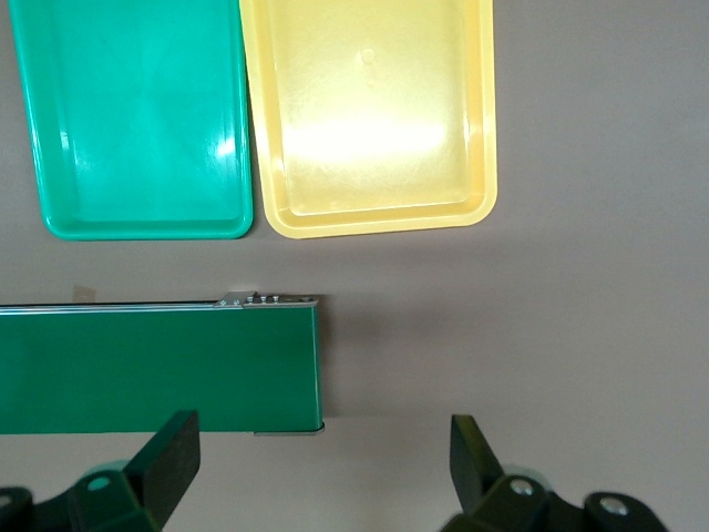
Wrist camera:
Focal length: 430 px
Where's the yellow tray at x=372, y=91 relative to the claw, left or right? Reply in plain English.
Aligning the TCP with the yellow tray at x=372, y=91 requires a shift to the right.
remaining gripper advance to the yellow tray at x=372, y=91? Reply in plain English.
Counting only the direction the gripper points, the yellow tray at x=372, y=91 is ahead of the jaw tips by 35.2 cm.
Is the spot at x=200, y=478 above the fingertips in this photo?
No.
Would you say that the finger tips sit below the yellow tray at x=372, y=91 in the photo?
Yes.
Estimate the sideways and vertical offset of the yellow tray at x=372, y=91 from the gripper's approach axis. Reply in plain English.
The alignment correction needed for the yellow tray at x=372, y=91 in the gripper frame is 3.2 cm right and 22.2 cm up.
